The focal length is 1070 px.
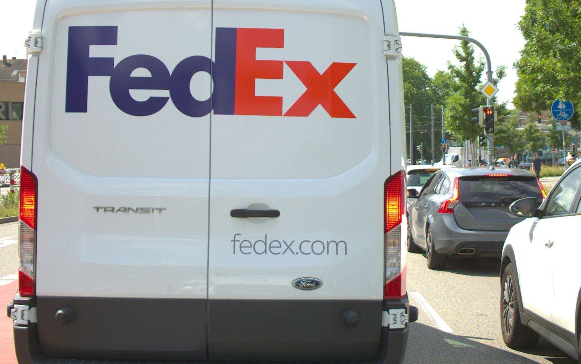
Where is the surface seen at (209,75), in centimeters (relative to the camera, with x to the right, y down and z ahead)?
(-39, -51, 520)

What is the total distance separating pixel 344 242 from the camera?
5.18m

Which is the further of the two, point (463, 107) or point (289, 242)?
point (463, 107)

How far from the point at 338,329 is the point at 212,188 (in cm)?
90

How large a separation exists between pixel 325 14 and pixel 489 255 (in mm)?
9737

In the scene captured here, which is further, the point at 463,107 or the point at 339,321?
the point at 463,107

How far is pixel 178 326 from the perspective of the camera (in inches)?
202

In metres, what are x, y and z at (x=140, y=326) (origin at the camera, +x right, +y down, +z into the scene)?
(-0.73, 0.70, 5.22)

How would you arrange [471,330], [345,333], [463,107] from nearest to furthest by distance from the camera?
1. [345,333]
2. [471,330]
3. [463,107]

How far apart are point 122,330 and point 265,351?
69cm

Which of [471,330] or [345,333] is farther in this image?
[471,330]

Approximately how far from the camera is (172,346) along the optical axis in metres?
5.23

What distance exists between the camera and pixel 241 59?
204 inches

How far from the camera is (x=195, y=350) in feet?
16.7

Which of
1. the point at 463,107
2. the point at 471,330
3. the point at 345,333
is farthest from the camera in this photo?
the point at 463,107

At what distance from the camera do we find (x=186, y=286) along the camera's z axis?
513cm

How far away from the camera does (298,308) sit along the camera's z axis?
5.10 metres

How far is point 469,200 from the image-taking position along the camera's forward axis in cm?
1457

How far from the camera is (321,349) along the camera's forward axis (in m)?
5.12

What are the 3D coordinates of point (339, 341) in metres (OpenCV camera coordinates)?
(0.23, 0.75, 5.12)

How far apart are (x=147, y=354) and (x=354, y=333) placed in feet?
3.25

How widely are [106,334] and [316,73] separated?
1.59 meters

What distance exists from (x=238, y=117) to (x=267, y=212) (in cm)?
48
